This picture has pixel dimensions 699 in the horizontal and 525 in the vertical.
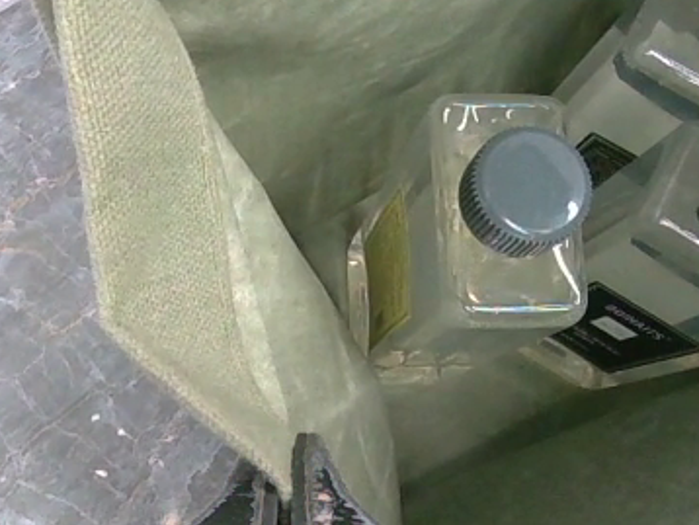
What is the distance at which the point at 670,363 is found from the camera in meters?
0.312

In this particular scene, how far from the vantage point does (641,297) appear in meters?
0.279

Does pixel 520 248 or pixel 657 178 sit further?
pixel 657 178

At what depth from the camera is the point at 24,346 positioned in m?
0.354

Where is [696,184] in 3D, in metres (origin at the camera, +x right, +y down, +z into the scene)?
(0.107, -0.024, 0.247)

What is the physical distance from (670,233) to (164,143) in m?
0.186

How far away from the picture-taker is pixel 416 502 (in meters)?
0.344

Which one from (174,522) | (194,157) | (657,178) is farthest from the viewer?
(174,522)

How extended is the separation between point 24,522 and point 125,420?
0.215 feet

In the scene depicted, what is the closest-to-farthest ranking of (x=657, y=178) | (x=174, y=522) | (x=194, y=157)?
(x=194, y=157)
(x=657, y=178)
(x=174, y=522)

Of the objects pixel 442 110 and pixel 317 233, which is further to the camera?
pixel 317 233

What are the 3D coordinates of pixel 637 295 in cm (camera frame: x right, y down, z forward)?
(10.3, 1.2, 28.0)

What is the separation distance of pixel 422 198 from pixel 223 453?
180mm

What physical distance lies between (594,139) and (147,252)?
234mm

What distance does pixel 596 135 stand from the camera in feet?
0.971

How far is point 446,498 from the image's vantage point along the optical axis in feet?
1.094

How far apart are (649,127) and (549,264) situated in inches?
3.16

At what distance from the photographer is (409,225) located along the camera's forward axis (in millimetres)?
259

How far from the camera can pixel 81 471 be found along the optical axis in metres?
0.343

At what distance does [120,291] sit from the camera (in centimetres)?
9.8

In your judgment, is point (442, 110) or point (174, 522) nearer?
point (442, 110)

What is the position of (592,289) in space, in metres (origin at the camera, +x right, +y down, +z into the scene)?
(0.091, 0.011, 0.295)
